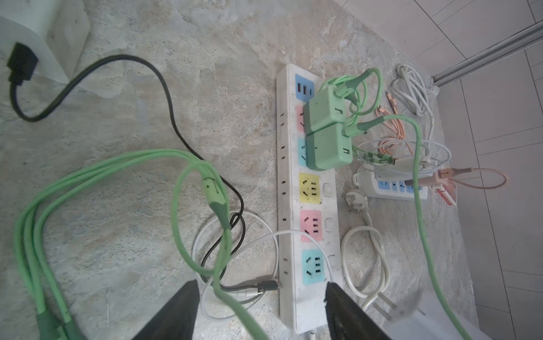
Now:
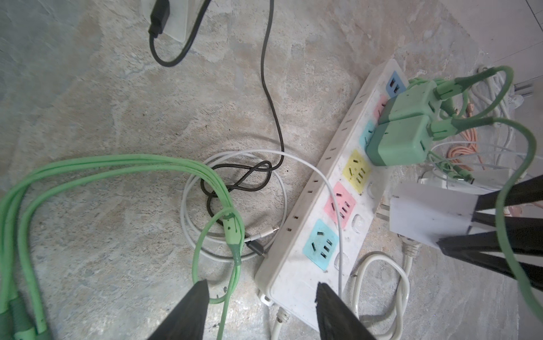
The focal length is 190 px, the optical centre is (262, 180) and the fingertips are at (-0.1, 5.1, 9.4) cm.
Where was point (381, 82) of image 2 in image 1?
[290, 96]
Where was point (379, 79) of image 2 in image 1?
[287, 92]
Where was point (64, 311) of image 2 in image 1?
out of view
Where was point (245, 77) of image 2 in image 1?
[149, 107]
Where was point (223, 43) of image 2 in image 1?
[119, 78]
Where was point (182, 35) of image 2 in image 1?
[64, 78]
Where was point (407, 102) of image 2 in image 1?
[320, 114]
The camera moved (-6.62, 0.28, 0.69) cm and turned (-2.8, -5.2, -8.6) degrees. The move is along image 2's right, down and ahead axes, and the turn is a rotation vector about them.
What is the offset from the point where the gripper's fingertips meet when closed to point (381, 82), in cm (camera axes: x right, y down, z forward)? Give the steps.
Match in image 1: (290, 96)
Lens distortion: small
With the camera's turn undone = (290, 96) rotated by (2.8, 5.2, 8.6) degrees = (322, 89)
Shift in x = 322 - 381 = -59 px
Pixels from centre = 322 - 262 = 60 px
Depth = (focal length × move right - pixels from centre × move ahead) / shift = (190 × (-6.62) - 60 × 0.69) / (-59) = (-1257.8 - 41.4) / (-59) = -1299.2 / (-59) = 22.0 cm
Right of the camera ≈ 13.8 cm
Down from the camera ≈ -10.7 cm
From the fingertips = (right, down, depth) - fingertips = (13.8, -10.7, 22.0) - (-0.1, 5.1, 9.4) = (13.9, -15.8, 12.6) cm
Between the fingers? no
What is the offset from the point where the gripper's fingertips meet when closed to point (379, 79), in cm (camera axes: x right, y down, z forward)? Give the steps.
Match in image 1: (287, 92)
Lens distortion: small
With the camera's turn undone = (287, 92) rotated by (2.8, 5.2, 8.6) degrees = (320, 85)
Shift in x = 320 - 379 = -59 px
Pixels from centre = 320 - 262 = 58 px
Depth = (focal length × move right - pixels from centre × move ahead) / shift = (190 × (-6.62) - 58 × 0.69) / (-59) = (-1257.8 - 40.02) / (-59) = -1297.82 / (-59) = 22.0 cm
Right of the camera ≈ 13.5 cm
Down from the camera ≈ -11.0 cm
From the fingertips = (right, down, depth) - fingertips = (13.5, -11.0, 22.0) - (-0.1, 5.1, 9.4) = (13.6, -16.1, 12.6) cm
Between the fingers? no
